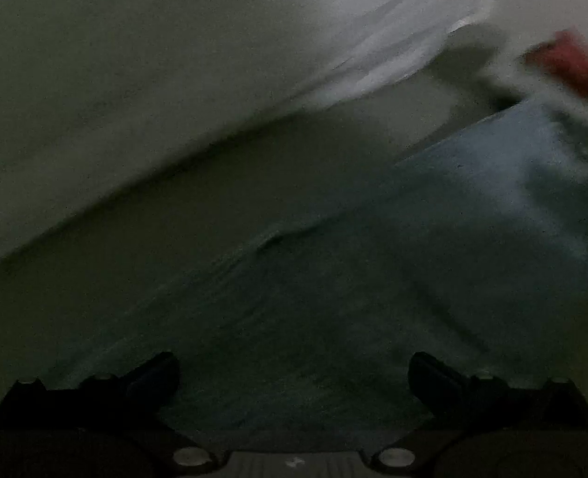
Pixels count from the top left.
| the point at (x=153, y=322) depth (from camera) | 21.2 cm |
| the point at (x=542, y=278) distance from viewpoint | 23.3 cm |
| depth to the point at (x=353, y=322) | 21.2 cm |
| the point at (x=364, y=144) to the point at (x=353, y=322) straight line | 19.9 cm |
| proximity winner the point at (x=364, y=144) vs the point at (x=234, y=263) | The point at (x=234, y=263) |
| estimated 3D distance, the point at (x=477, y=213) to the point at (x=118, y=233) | 30.6 cm |
